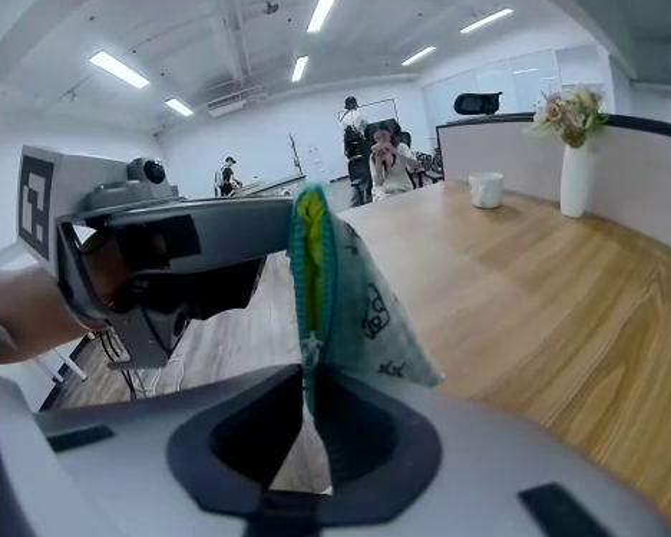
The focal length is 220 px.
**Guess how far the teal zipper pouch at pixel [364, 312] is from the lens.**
108 millimeters.

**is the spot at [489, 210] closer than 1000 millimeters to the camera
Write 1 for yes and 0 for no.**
1

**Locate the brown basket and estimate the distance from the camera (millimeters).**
I can't tell, because I don't see any brown basket.

